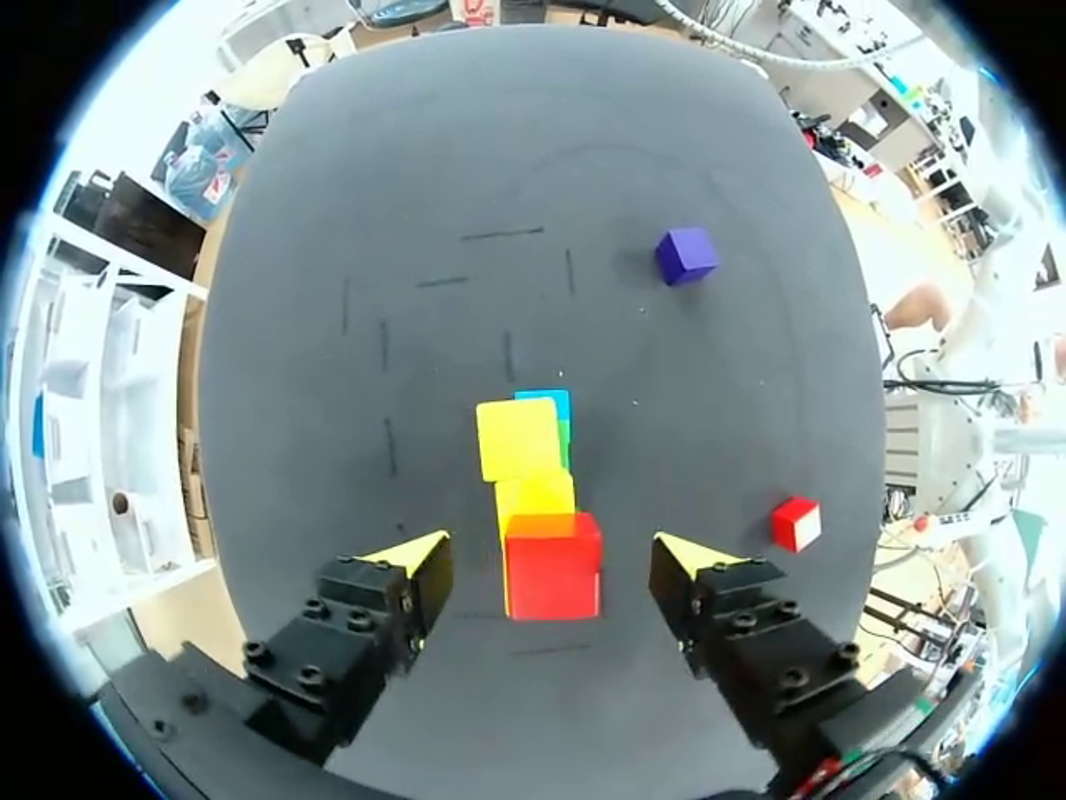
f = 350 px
**If this photo were rotated 180 degrees, would the red cube at <797, 517> end up right of centre?
A: yes
B: no**
B

**If a robot cleared objects in order of distance from the camera, nearest first, would the red cube at <797, 517> be cleared before the yellow cube at <517, 429>?
A: no
B: yes**
A

**If both were the same real size, which would look bigger in the photo: the red cube at <797, 517> or the yellow cube at <517, 429>?
A: the red cube
B: the yellow cube**
B

**If y coordinates were measured upward from the bottom edge of the photo, which of the purple cube at <687, 254> or the red cube at <797, 517> would have the smaller y?
A: the red cube
B: the purple cube**
A

